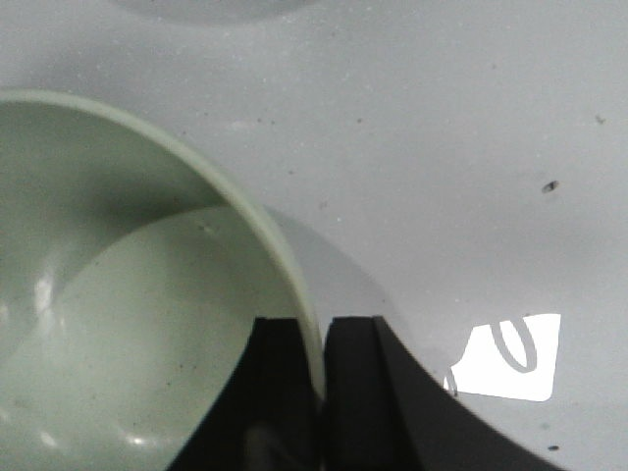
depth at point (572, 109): 5.2 in
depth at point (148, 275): 5.6 in
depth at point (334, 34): 5.6 in
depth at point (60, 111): 4.6 in
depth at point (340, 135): 5.8 in
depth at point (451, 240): 5.6 in
